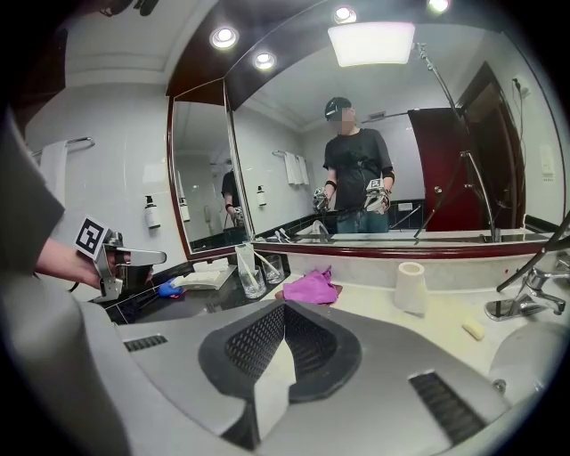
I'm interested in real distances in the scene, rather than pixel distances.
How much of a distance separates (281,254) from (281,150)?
1224 mm

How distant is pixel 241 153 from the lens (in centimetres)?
97.1

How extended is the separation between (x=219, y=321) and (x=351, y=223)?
1.030 m

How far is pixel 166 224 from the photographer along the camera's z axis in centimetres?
57.2

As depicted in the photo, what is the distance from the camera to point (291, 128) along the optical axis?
1542 mm

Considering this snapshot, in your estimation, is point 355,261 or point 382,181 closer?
point 355,261

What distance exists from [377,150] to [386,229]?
567 mm

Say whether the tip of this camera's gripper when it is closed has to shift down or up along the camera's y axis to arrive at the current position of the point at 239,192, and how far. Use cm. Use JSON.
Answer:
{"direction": "up", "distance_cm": 35.2}

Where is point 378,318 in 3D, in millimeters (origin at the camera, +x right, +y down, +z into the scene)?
(214, 203, 246)

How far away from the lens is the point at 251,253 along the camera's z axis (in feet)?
1.944

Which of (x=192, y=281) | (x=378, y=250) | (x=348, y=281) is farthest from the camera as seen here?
(x=192, y=281)

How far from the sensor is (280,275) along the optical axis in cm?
50.7

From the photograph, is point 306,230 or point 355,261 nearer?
point 355,261

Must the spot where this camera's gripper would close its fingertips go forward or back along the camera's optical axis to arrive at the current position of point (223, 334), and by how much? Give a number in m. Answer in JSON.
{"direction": "back", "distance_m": 0.055}

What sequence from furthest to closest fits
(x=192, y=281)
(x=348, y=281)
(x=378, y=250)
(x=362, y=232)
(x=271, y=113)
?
(x=271, y=113)
(x=362, y=232)
(x=192, y=281)
(x=348, y=281)
(x=378, y=250)

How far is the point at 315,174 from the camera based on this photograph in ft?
5.834

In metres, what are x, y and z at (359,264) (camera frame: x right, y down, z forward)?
(0.214, 0.095, 0.362)

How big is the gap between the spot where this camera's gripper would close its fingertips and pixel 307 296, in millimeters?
286

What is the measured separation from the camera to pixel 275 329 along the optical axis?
3.59 inches

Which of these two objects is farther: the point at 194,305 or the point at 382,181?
the point at 382,181

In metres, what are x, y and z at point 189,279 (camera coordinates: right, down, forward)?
(-0.449, 0.219, 0.521)

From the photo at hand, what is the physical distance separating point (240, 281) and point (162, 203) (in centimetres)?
58.6

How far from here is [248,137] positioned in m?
1.017

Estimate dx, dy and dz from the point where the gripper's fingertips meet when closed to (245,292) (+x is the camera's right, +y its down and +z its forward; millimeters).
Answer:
(-138, 160, 331)

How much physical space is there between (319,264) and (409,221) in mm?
2338

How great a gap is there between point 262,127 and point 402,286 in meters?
1.571

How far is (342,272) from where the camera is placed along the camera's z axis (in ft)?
1.319
